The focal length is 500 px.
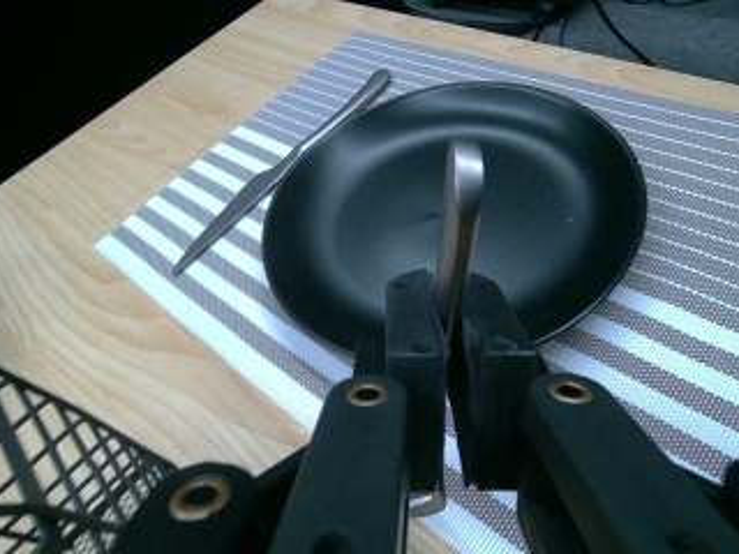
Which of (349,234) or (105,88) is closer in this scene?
(349,234)

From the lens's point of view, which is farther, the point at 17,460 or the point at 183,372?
the point at 183,372

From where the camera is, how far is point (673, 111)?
12.08 inches

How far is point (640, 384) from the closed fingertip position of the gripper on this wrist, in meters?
0.157

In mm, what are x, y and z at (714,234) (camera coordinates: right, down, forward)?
(180, -22, 250)

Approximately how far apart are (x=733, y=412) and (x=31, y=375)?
0.382 metres

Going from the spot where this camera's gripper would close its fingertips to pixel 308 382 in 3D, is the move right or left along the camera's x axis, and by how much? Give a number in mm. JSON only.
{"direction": "left", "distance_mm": 47}

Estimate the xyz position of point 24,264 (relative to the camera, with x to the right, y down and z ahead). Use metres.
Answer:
(-0.260, -0.010, 0.392)

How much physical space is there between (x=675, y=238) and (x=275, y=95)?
0.335 metres

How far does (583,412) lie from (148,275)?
33.3cm

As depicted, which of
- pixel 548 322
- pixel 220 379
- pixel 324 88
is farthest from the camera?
pixel 324 88

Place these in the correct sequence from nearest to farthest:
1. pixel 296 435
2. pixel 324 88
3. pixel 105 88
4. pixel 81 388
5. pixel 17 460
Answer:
pixel 17 460
pixel 296 435
pixel 81 388
pixel 324 88
pixel 105 88

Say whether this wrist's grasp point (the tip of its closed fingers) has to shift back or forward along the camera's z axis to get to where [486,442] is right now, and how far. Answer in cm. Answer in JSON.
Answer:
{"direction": "back", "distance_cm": 3.4}

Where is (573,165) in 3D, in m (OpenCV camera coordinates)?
(0.119, -0.065, 0.286)

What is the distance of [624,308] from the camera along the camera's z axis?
0.240m

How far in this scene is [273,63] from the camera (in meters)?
0.475

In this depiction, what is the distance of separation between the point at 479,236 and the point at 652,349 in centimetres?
10.5

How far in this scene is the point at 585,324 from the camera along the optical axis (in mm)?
241

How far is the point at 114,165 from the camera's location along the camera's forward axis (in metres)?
0.440

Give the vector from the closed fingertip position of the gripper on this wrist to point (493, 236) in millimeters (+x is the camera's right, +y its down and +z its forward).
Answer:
(54, -29, 166)

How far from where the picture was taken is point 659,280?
244 mm

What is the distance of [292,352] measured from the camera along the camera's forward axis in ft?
0.917

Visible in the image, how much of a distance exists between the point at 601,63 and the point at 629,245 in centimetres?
19.1

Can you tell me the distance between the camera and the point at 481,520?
0.205 metres

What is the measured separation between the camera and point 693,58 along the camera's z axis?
1235 millimetres

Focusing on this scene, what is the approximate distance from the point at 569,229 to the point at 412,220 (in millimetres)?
90
